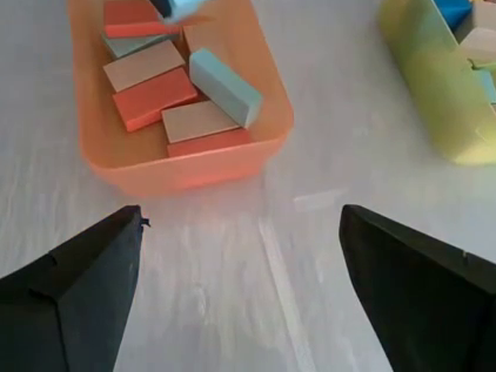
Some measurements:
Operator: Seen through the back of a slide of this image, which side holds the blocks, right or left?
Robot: right
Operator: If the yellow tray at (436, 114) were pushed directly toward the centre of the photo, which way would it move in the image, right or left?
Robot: left
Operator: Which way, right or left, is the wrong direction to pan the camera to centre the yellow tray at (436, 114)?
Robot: left
